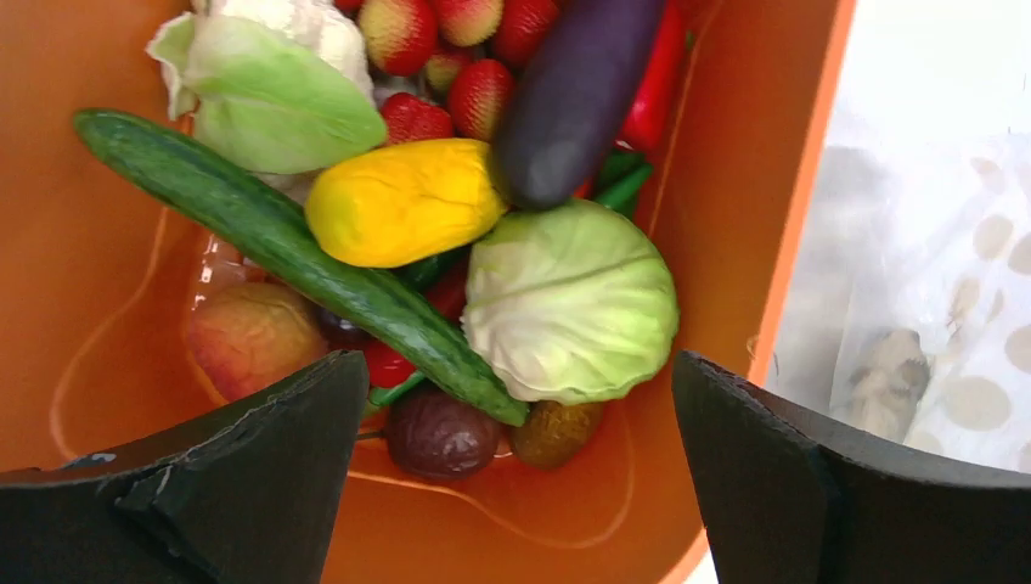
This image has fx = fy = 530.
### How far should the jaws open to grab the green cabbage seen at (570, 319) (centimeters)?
9.4 cm.

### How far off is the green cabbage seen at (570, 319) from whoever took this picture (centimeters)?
21.2 cm.

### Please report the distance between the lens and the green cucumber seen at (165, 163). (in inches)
7.3 in.

